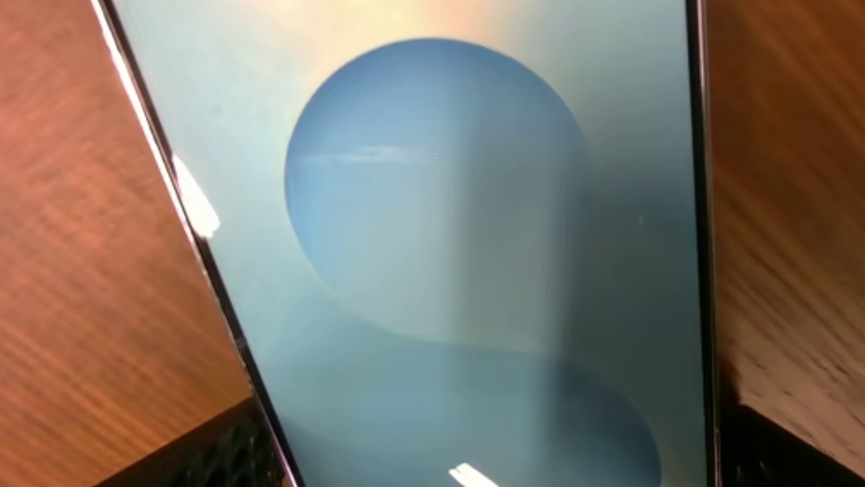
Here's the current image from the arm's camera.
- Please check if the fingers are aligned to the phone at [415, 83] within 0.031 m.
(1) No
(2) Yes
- 1
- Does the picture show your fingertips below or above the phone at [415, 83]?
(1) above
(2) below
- 2
